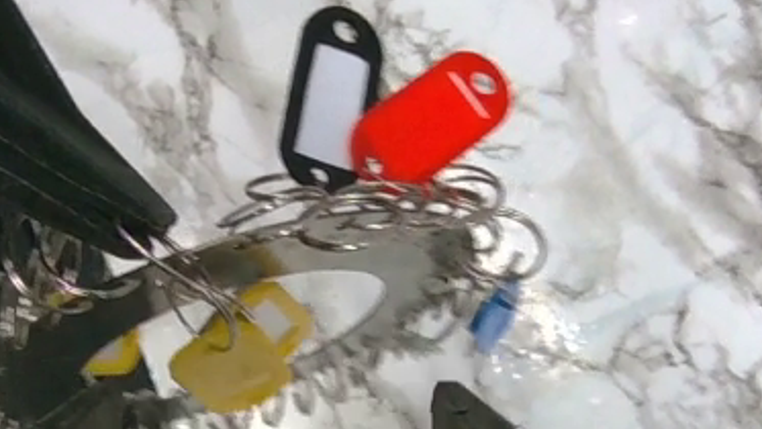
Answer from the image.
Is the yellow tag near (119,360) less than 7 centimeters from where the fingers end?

Yes

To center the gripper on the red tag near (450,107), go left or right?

To bring the tool in line with the red tag near (450,107), nudge it right.

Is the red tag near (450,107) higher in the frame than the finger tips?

Yes.

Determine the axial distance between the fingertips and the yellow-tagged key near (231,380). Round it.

Along the tool axis, the yellow-tagged key near (231,380) sits beyond the tool tip by 2 centimeters.

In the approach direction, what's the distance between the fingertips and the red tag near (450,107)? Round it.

The red tag near (450,107) lies ahead of the gripper tips, along the gripper axis, by 8 centimeters.

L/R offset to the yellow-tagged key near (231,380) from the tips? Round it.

The off-center distance of the yellow-tagged key near (231,380) from the gripper centerline is 1 centimeter left.

